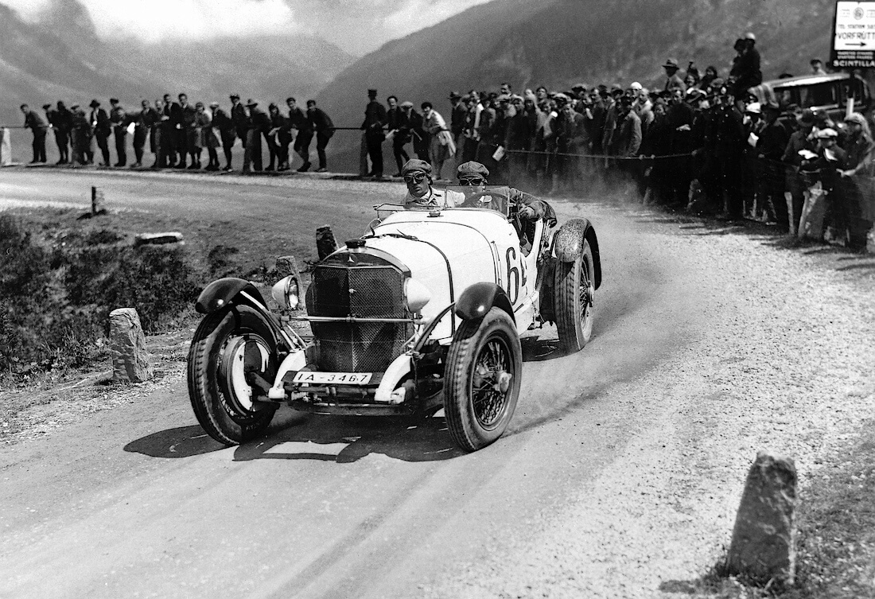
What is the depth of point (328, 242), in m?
11.172
